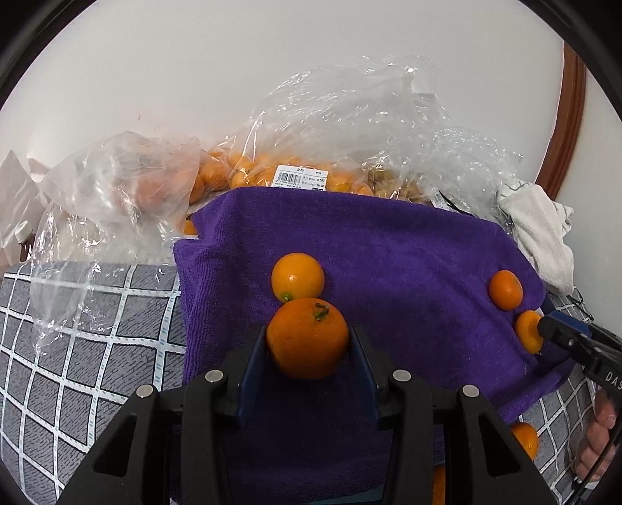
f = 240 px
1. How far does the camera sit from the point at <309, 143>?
26.1 cm
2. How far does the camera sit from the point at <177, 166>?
20.4 cm
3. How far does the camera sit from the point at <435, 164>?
27.9 cm
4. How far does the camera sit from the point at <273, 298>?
15.4 cm
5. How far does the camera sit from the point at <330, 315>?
10.9 cm
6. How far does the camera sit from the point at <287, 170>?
24.5 cm
